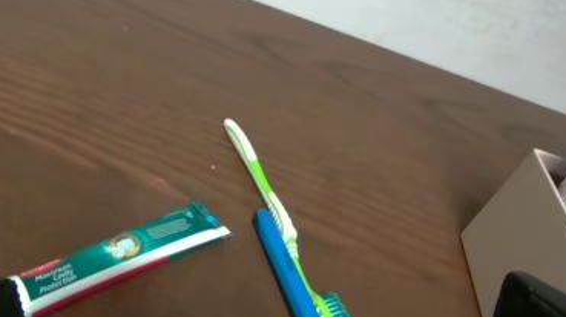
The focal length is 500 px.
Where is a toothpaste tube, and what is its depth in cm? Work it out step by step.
Pixel: (75, 276)
Edge pixels: (112, 237), (128, 277)
Size in pixels = √((128 - 112)² + (277 - 237)²) = 43 px
True size ≈ 2.2 cm
Depth = focal length × true size / size in pixels = 500 × 2.2 / 43 = 25.6 cm
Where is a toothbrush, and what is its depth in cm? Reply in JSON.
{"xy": [333, 316], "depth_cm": 27.5}
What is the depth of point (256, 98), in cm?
44.0
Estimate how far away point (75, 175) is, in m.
0.311
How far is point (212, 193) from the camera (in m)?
0.334
